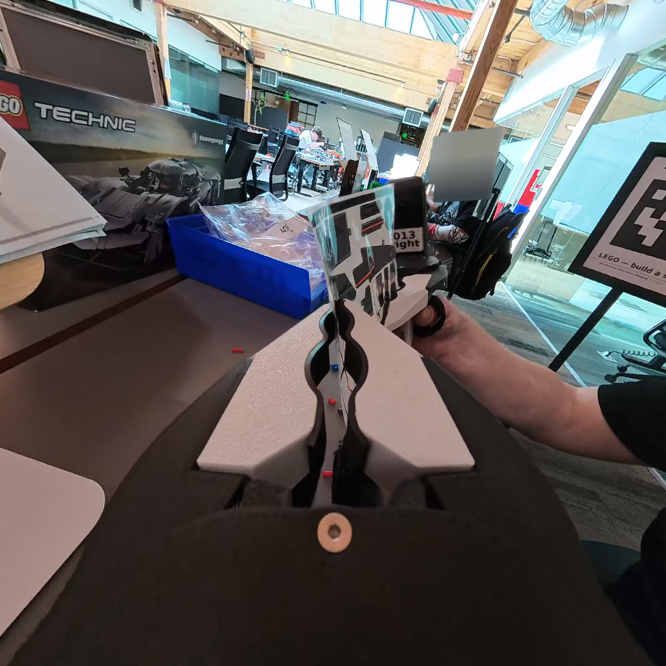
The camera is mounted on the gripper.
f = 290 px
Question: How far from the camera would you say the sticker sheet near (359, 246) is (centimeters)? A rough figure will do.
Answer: roughly 16 centimeters

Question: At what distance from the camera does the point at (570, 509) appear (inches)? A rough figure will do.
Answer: roughly 49 inches

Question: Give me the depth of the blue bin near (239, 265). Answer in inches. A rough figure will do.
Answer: roughly 20 inches

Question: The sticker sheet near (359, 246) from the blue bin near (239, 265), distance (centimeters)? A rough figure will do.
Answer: roughly 40 centimeters

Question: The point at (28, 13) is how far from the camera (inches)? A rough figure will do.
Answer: roughly 20 inches

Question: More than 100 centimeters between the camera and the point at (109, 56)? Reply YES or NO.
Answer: NO

